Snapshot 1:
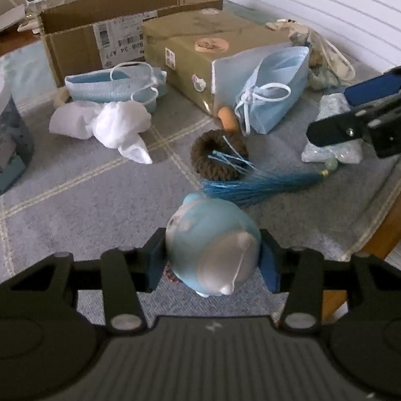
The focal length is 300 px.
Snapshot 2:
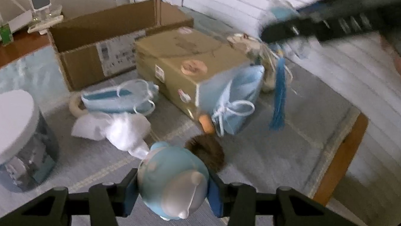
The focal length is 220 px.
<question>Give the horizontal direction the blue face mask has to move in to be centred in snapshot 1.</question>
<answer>left</answer>
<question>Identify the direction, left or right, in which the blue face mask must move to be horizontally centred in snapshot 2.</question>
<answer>right</answer>
